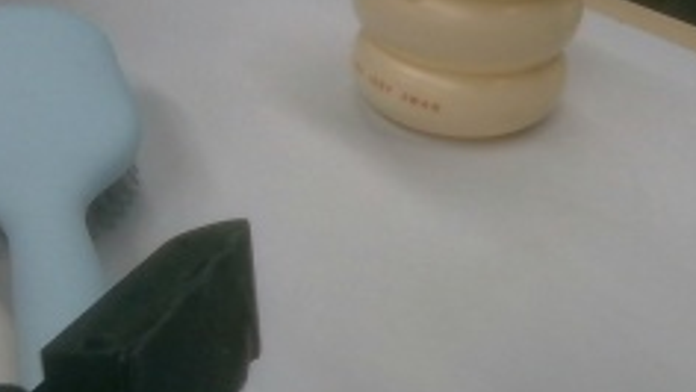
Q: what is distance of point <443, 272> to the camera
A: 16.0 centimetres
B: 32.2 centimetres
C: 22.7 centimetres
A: C
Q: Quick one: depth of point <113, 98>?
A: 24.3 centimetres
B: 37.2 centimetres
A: A
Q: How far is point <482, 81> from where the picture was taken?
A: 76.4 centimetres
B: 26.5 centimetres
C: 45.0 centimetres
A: B
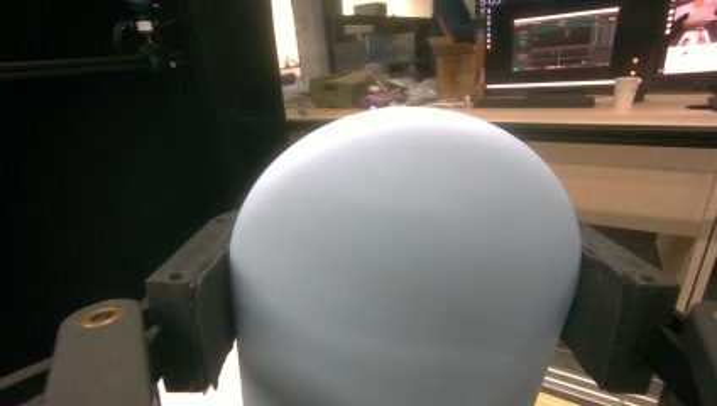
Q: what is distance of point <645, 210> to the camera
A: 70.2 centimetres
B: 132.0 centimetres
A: B
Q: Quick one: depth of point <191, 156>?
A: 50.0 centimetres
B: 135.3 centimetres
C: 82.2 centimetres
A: B
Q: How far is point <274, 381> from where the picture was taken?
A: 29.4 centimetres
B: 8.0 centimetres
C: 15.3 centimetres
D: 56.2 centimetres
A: B
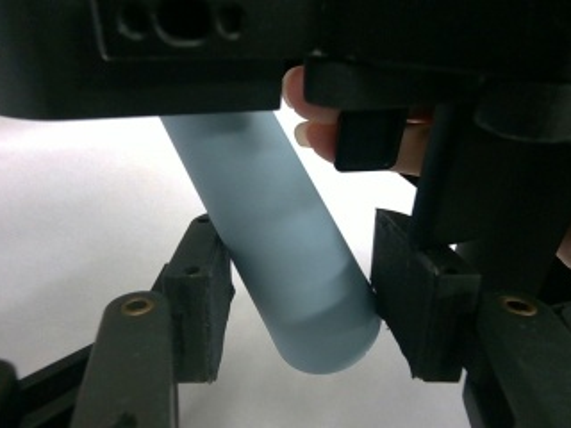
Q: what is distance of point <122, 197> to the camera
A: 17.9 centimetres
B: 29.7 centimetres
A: A
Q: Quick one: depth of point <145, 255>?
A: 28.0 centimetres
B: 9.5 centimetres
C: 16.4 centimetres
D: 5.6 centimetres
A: C
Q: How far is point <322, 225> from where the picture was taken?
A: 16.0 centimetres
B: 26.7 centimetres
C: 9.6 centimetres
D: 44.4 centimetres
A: C
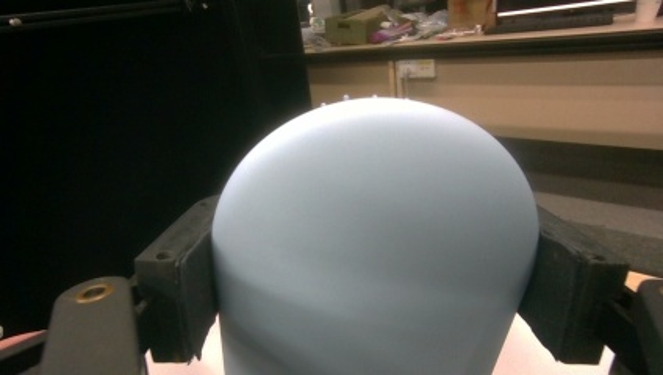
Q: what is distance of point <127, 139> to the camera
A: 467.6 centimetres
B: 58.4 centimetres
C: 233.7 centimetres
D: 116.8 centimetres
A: D
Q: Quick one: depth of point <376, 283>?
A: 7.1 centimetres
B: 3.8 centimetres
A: A
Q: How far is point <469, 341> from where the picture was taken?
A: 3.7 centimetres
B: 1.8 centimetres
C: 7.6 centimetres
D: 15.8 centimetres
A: C
